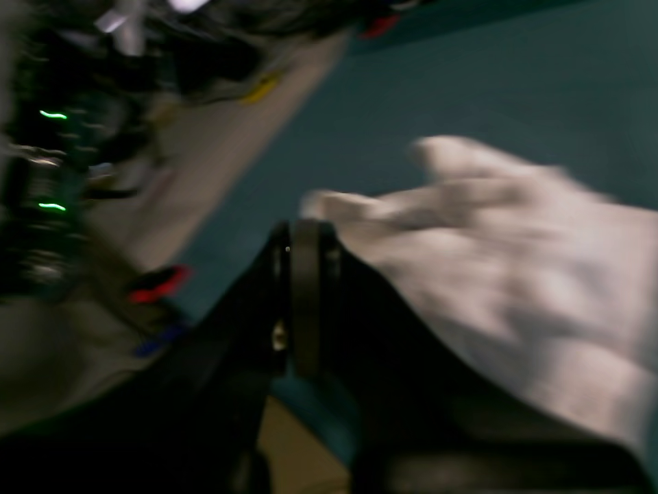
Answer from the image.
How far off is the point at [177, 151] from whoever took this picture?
I'd say 81.8 cm.
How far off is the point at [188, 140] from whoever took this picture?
I'd say 81.4 cm.
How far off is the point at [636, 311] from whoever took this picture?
I'd say 23.4 cm.
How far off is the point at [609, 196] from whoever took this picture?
I'd say 29.0 cm.
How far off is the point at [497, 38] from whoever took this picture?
I'd say 45.8 cm.
